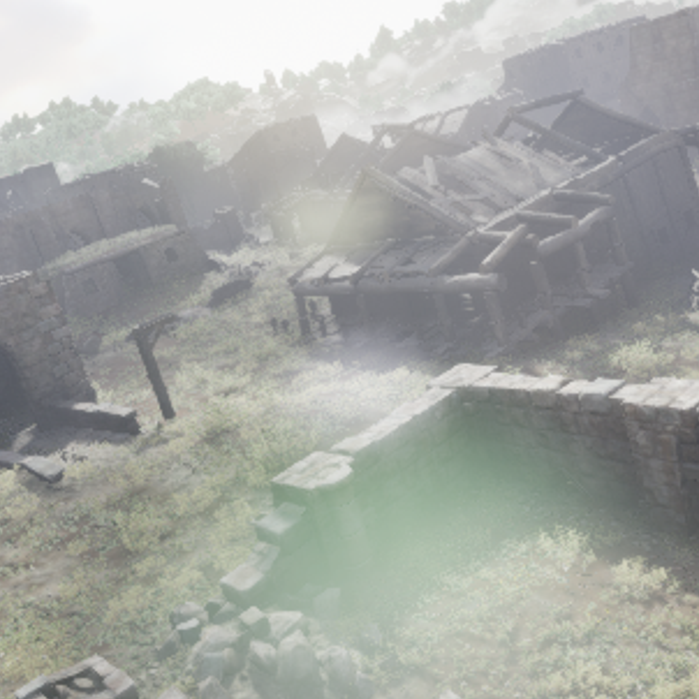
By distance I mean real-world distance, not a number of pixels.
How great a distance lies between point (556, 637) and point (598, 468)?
4.32 metres

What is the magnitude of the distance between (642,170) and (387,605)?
1007 inches

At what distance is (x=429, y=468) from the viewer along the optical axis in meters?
16.4

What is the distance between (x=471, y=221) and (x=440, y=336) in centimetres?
448

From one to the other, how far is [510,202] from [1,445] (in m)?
20.5

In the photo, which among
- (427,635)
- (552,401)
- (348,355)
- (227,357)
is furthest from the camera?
(227,357)

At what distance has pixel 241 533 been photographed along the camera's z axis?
16.8 m

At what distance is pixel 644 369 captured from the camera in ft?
69.5

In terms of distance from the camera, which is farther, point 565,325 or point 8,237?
point 8,237

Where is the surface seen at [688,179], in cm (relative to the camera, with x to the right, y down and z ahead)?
(1570, -798, 3410)

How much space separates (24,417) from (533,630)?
23.0 meters

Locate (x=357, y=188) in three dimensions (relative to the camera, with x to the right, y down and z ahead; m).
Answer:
(0.31, -6.66, 29.94)

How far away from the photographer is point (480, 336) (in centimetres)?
2606

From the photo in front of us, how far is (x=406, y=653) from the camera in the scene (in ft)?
38.8

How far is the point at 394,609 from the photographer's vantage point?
13091 mm

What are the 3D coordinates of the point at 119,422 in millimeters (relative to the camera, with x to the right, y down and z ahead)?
(-7188, 2199, 23177)

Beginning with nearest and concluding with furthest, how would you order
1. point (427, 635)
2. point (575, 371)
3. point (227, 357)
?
point (427, 635)
point (575, 371)
point (227, 357)

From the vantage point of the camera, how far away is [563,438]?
15547 millimetres

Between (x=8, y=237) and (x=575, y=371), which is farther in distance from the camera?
(x=8, y=237)

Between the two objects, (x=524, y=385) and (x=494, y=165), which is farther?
(x=494, y=165)

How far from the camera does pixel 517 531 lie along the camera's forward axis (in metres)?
15.0

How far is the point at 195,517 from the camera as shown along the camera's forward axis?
17816 millimetres

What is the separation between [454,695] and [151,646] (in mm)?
5613
